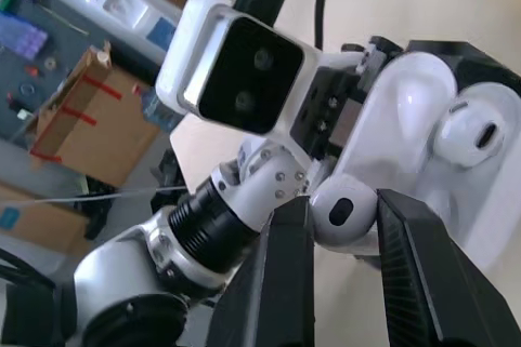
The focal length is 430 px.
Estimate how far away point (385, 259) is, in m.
0.084
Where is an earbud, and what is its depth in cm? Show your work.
Position in the image: (470, 134)
Endpoints: (457, 163), (485, 100)
Size in pixels = √((485 - 457)² + (163 - 100)²) = 69 px
Physical size ≈ 1.9 cm
Depth = focal length · physical size / size in pixels = 430 · 1.9 / 69 = 11.8 cm
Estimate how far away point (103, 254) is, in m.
0.284
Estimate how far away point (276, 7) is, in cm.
18.0
